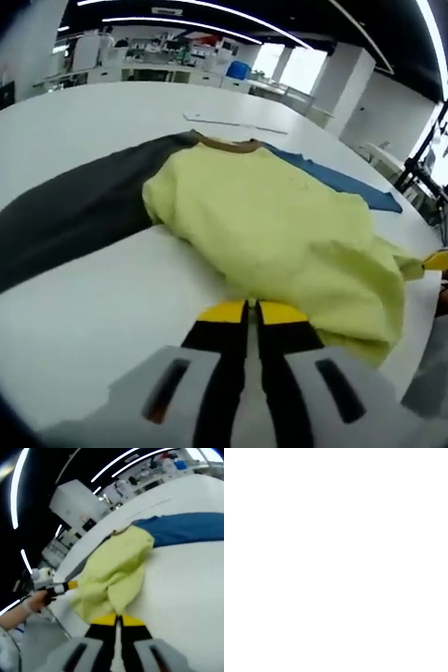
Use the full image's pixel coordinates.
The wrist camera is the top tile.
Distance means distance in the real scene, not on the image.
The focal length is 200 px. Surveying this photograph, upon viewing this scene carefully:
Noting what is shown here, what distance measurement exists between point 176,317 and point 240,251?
0.065 m

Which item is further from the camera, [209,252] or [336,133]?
[336,133]

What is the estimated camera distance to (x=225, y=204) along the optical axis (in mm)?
175

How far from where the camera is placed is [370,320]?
9.7 cm

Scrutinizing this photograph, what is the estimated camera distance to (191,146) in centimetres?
27.2

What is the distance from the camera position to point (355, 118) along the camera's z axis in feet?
12.359

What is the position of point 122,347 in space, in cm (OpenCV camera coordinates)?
(-6.8, 7.8, 9.7)

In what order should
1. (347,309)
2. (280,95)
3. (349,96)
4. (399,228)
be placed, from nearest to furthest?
1. (347,309)
2. (399,228)
3. (280,95)
4. (349,96)

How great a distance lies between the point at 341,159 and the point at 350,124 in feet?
16.766

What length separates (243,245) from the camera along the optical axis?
5.41 inches

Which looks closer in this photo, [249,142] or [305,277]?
[305,277]

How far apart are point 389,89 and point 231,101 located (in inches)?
208.87

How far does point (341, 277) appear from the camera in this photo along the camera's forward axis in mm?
122

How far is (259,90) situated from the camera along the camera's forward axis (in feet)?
8.960

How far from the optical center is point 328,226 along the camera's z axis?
0.604ft

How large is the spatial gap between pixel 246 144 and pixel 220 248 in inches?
9.75

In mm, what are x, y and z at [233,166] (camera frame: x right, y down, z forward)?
(12, -75, 251)
